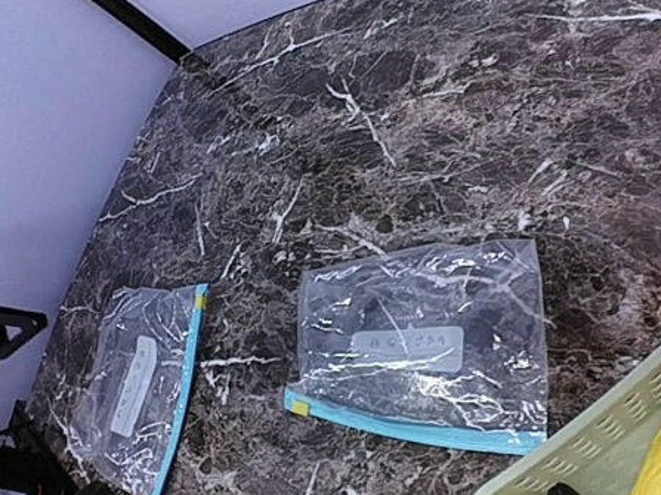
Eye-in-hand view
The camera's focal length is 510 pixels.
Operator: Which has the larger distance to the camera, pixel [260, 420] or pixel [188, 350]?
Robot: pixel [188, 350]
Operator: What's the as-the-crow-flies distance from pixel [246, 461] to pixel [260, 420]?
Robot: 0.037 meters
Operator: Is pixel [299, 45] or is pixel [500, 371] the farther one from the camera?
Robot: pixel [299, 45]
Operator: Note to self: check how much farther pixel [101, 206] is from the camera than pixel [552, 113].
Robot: 0.499 meters
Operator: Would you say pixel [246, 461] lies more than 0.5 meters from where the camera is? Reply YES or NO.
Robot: NO
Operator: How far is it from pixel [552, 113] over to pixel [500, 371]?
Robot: 0.197 meters
